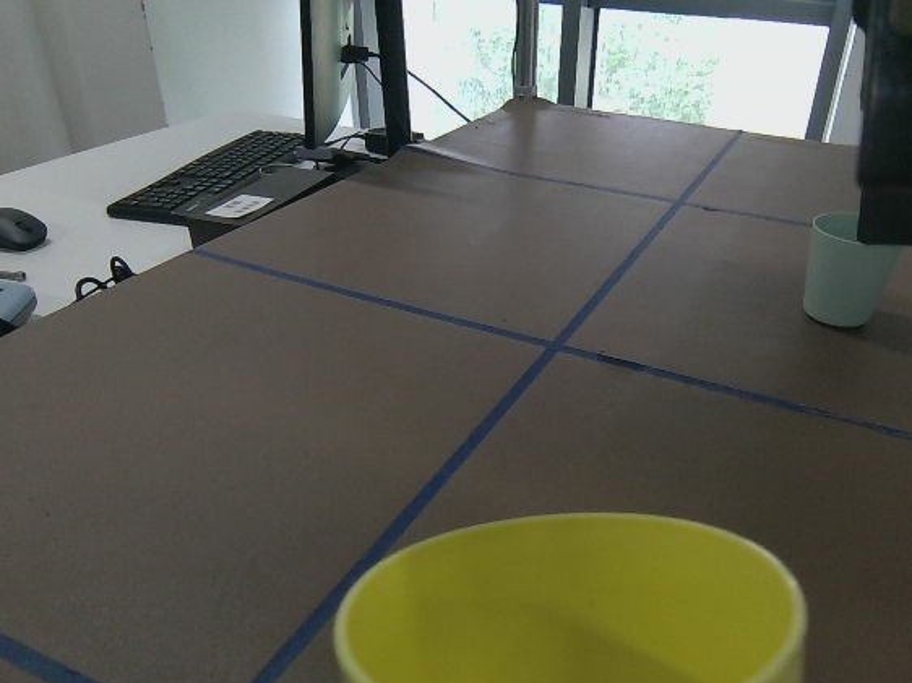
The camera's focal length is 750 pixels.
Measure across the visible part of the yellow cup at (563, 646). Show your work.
Physical size: about 7.1 cm
Edges: (335, 646), (802, 646)
Apparent size = 802 - 335 = 467 px
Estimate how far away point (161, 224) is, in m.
1.03
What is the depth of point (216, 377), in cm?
56.8
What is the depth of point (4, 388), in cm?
54.4
